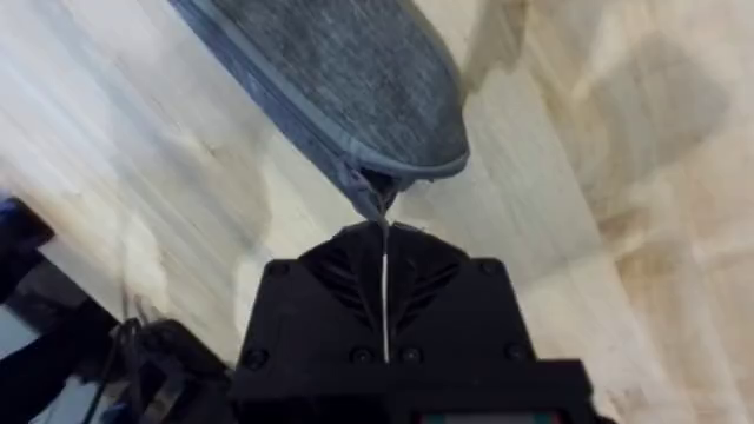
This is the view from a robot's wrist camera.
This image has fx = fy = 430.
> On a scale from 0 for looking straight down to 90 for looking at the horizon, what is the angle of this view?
36 degrees
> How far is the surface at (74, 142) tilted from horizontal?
0 degrees
